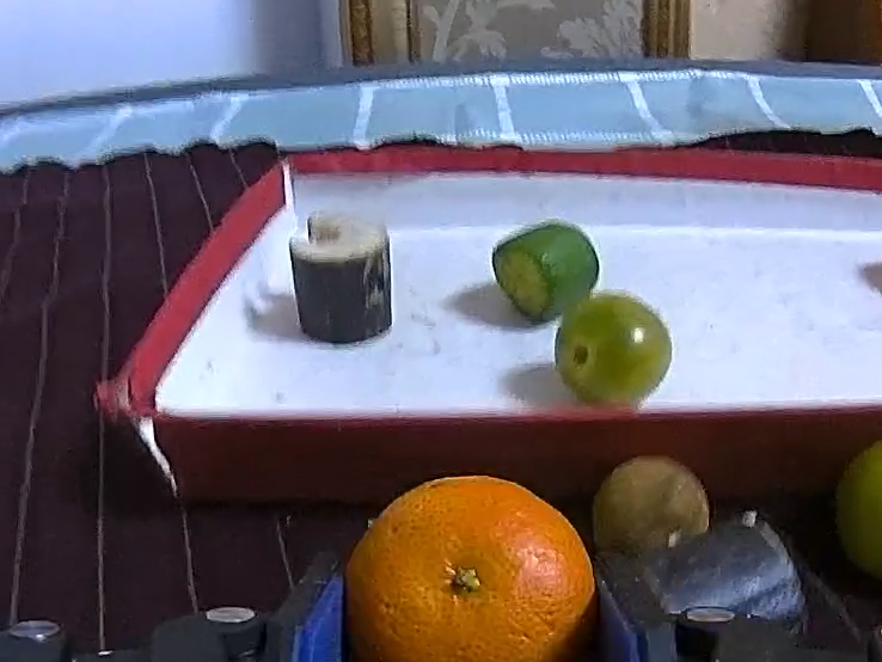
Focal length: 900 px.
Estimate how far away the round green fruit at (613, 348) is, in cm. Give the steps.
Physical size ~ 3.4 cm
Edges: (555, 348), (671, 348)
Size in pixels = 671 - 555 = 116 px
Distance from the camera = focal length * physical size / size in pixels = 900 * 3.4 / 116 = 26.4 cm
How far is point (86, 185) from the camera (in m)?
0.46
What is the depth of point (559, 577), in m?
0.13
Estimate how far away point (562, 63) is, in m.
0.64
